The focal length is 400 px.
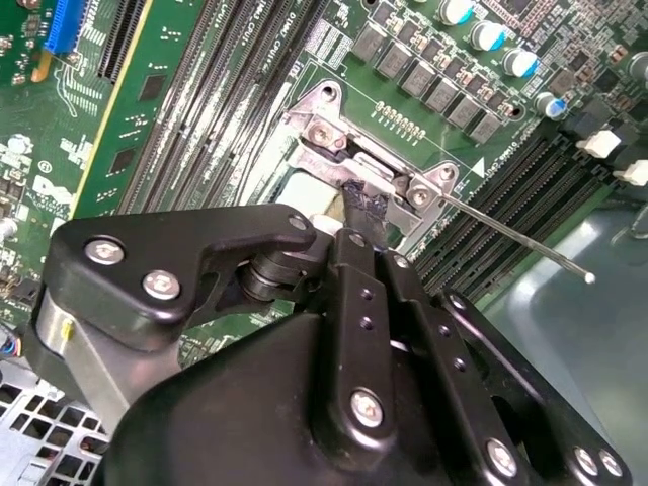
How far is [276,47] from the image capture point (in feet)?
0.448

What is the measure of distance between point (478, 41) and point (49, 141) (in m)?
0.163

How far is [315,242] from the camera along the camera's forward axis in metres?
0.120

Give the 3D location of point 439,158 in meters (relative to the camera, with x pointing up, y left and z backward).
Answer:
(0.032, -0.046, -0.156)

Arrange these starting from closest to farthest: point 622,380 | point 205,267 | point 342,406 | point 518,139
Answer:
point 342,406 < point 205,267 < point 622,380 < point 518,139

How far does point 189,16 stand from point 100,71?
36 millimetres

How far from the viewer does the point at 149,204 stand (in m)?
0.166

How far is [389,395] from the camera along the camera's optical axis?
0.067 metres

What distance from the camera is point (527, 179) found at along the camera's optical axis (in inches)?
6.18

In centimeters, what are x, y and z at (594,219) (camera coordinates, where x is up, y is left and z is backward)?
(0.9, -11.5, -16.8)

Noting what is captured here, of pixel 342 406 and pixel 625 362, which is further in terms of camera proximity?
pixel 625 362

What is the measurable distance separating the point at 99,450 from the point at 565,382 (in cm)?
25.9

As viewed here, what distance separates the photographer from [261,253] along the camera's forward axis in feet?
0.345

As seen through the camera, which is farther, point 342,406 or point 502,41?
point 502,41

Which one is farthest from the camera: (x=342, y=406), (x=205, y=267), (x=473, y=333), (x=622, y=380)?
(x=622, y=380)

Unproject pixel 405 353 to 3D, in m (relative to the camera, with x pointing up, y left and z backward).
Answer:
(-0.026, -0.019, -0.093)

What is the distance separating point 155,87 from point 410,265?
0.101 meters

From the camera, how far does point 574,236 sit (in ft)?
0.563

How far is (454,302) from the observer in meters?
0.118

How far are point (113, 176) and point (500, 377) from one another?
0.140m

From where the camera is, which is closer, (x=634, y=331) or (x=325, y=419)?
(x=325, y=419)

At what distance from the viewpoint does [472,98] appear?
0.465 ft

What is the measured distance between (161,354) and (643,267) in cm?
16.1
